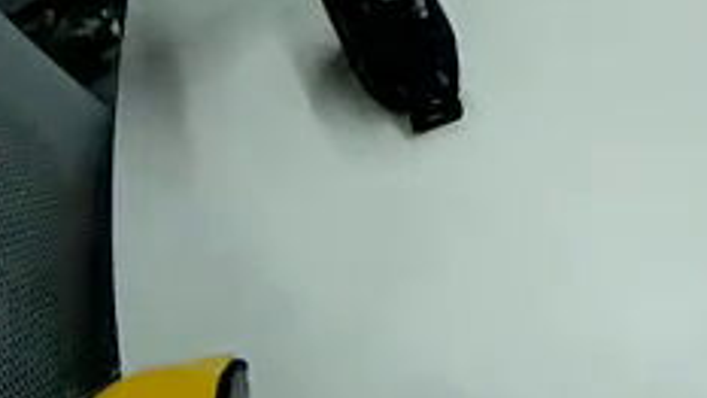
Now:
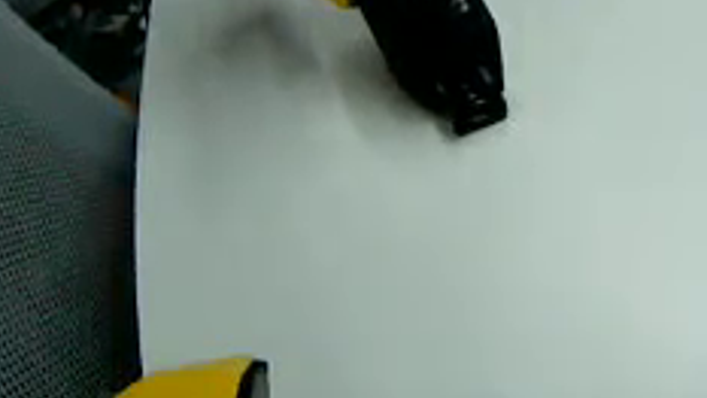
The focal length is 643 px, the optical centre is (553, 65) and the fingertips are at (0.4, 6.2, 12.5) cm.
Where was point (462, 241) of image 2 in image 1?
[423, 236]
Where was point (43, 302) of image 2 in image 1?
[26, 290]
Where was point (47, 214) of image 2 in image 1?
[25, 204]
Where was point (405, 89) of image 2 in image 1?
[367, 90]
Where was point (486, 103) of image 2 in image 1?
[442, 103]
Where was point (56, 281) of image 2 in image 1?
[36, 267]
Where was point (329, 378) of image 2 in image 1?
[304, 373]
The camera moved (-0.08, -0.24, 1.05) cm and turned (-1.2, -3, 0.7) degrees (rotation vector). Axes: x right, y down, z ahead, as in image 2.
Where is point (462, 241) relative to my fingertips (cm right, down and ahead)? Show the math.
In image 1: (423, 236)
Lens distortion: too large to triangulate
Depth ≈ 21.4 cm
Right of the camera ≈ -3.1 cm
Down from the camera ≈ 6.1 cm
Offset = (right, down, depth) − fingertips = (-3.1, 6.1, 21.4) − (0.4, 6.2, 12.5) = (-3.5, -0.1, 8.9) cm
If I closed now, would that point be between the fingertips? no
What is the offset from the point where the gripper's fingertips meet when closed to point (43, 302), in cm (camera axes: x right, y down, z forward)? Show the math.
In image 1: (26, 290)
Lens distortion: too large to triangulate
Depth ≈ 18.4 cm
Right of the camera ≈ -20.4 cm
Down from the camera ≈ 9.5 cm
Offset = (right, down, depth) − fingertips = (-20.4, 9.5, 18.4) − (0.4, 6.2, 12.5) = (-20.8, 3.3, 5.9) cm
If I closed now, would that point be between the fingertips? no
